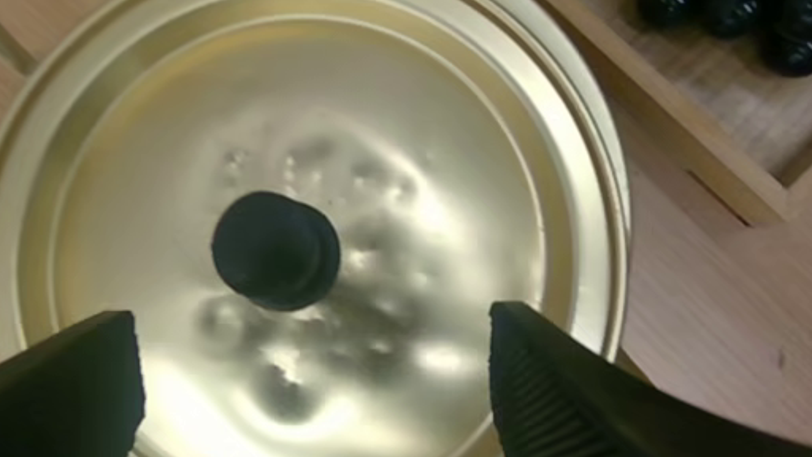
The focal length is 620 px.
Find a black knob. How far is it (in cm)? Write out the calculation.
Position in the image: (278, 249)
Edge pixels: (255, 304), (296, 202)
Span in the image = √((296 - 255)² + (304 - 202)²) = 110 px
Real span ≈ 2.4 cm
Depth = focal length · real span / span in the image = 620 · 2.4 / 110 = 13.5 cm
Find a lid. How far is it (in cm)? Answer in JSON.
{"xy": [392, 132], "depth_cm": 16.6}
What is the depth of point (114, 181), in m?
0.170
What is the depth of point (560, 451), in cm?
8.3
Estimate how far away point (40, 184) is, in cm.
16.7
